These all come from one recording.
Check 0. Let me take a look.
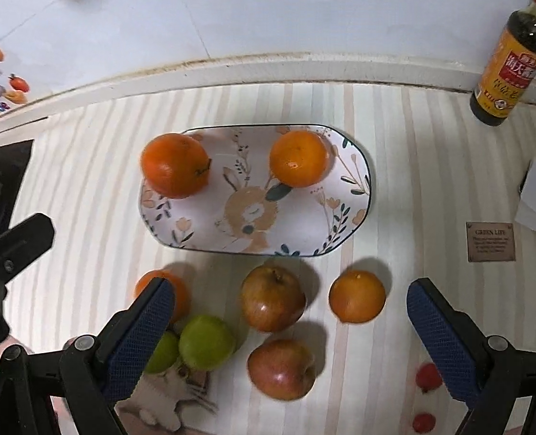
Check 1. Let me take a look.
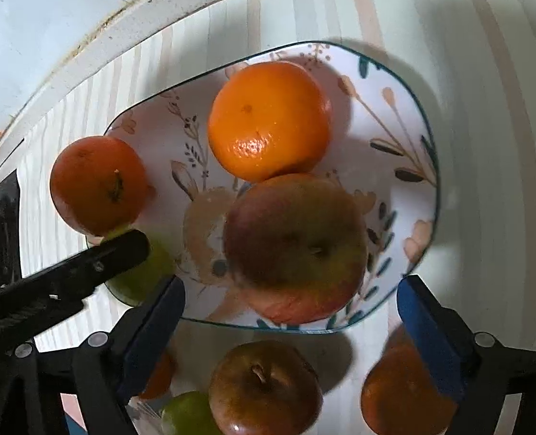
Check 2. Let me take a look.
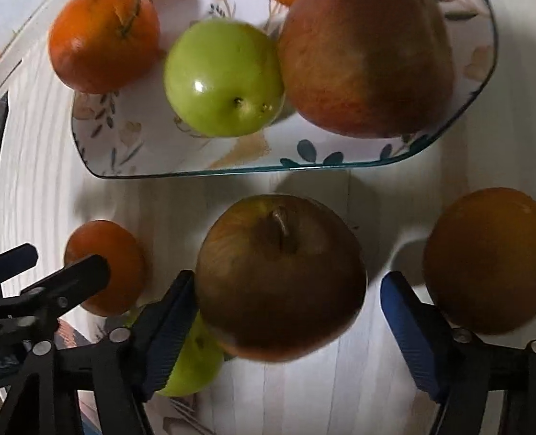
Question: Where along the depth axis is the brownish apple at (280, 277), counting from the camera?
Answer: 3.5 inches

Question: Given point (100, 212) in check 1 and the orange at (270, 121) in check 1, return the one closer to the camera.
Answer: the orange at (270, 121) in check 1

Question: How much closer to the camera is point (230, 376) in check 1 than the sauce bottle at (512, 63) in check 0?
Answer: 2.9 inches

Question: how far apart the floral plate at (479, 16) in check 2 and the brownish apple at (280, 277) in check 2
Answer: 5.3 inches

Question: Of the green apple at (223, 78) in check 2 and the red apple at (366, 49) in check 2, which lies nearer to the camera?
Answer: the red apple

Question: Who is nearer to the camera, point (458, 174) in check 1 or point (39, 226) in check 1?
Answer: point (458, 174) in check 1

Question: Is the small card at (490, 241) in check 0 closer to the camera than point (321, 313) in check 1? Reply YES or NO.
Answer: NO

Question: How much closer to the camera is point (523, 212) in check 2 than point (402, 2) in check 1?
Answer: 2.8 inches

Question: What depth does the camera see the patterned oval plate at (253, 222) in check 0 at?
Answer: 13.0 inches

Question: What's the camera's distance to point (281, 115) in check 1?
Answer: 4.7 inches

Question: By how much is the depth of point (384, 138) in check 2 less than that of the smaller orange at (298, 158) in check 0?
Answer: 7.5 inches

